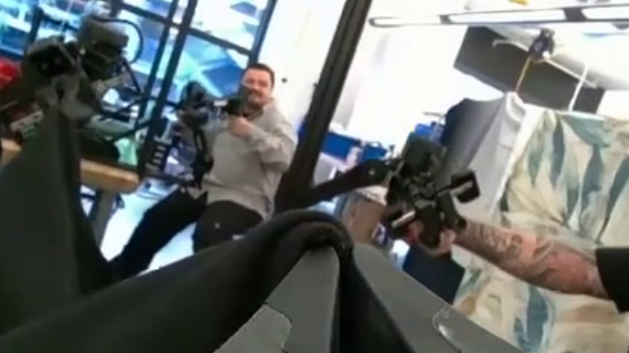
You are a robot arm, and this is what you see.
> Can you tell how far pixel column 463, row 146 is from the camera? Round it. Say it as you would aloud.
Two hundred sixty-two centimetres.
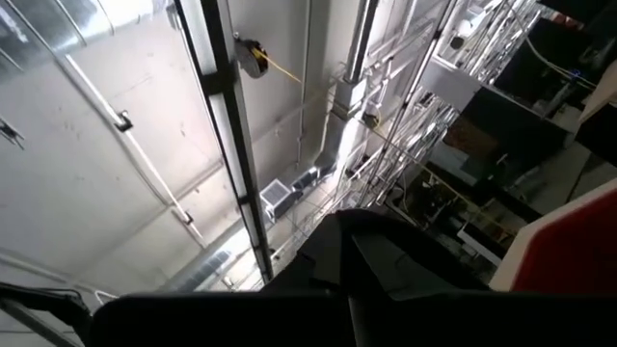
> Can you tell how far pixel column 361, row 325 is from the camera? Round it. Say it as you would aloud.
Eight centimetres.
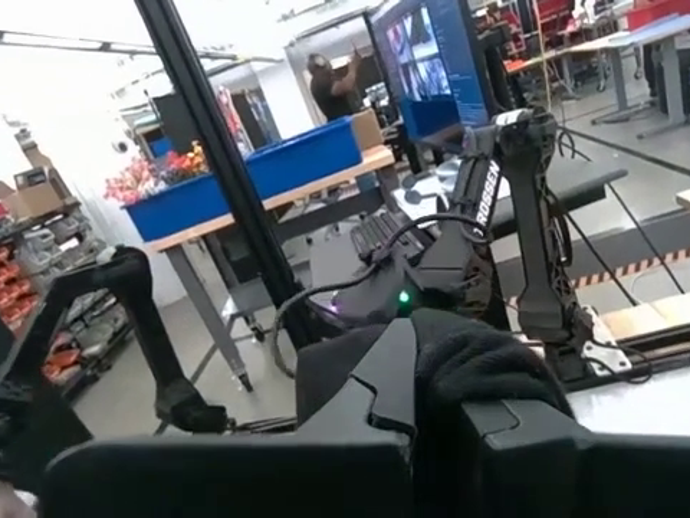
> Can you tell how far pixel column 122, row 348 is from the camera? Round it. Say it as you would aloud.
Three hundred seventy-two centimetres.
